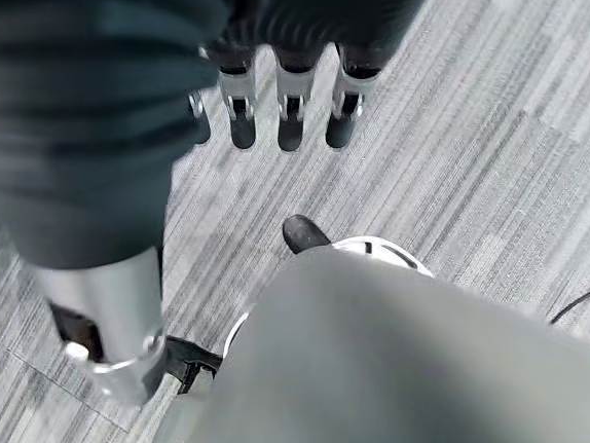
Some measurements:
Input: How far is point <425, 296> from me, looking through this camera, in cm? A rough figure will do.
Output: Close to 12cm.
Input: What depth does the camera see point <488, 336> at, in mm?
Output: Maybe 103mm.
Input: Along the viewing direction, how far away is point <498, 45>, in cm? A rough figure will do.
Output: Roughly 61cm.
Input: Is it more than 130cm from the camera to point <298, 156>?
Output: No
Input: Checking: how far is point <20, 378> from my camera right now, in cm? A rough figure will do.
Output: Roughly 58cm from the viewpoint.
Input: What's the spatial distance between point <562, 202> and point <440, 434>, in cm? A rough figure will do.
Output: I'd say 68cm.
